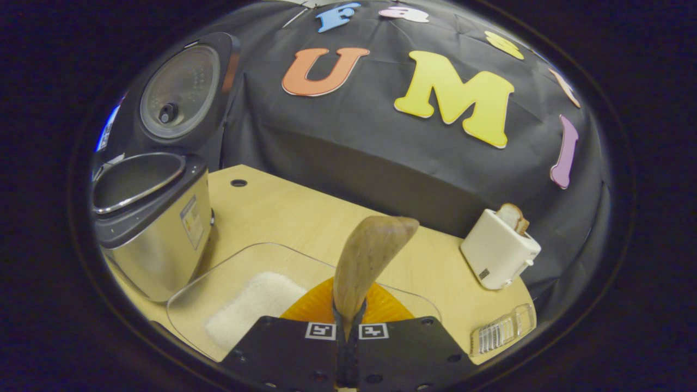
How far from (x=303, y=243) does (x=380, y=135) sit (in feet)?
1.355

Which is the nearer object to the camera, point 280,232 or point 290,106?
point 280,232

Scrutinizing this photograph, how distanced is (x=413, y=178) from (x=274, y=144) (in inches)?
22.18

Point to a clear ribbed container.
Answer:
(501, 329)

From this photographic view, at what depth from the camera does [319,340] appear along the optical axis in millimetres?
60

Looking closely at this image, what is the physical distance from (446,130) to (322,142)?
0.407m

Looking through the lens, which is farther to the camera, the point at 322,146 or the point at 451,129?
the point at 322,146

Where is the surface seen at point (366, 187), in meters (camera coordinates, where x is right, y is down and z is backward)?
(0.070, -0.093, -0.584)

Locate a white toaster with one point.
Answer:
(498, 250)

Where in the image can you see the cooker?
(155, 228)

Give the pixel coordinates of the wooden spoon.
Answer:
(370,253)

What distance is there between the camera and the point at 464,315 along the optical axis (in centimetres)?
22.8

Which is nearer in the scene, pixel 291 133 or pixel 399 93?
pixel 399 93

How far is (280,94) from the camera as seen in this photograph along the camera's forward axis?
55.0 centimetres

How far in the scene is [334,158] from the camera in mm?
582

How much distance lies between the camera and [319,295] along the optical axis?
0.108m

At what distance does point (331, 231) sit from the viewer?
0.406m

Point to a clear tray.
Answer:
(196, 294)

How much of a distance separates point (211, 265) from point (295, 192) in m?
0.370

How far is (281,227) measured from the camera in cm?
37.0

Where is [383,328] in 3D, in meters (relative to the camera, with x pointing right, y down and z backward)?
(0.018, 0.065, -0.069)

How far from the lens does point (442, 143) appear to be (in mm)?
430
